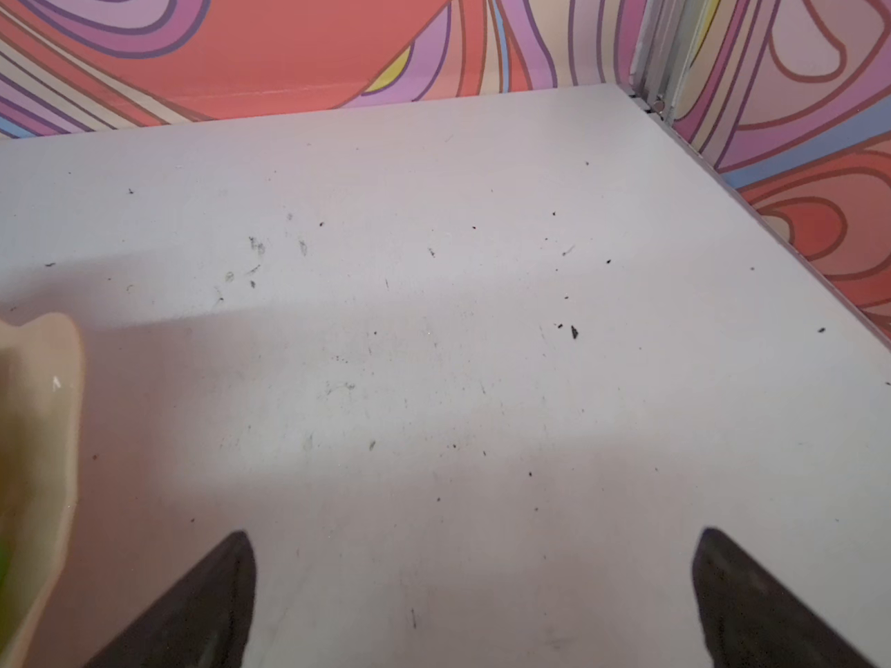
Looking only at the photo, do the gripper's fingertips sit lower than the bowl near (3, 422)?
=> yes
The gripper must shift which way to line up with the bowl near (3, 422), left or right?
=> left
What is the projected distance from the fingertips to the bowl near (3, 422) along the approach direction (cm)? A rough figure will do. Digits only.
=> 6
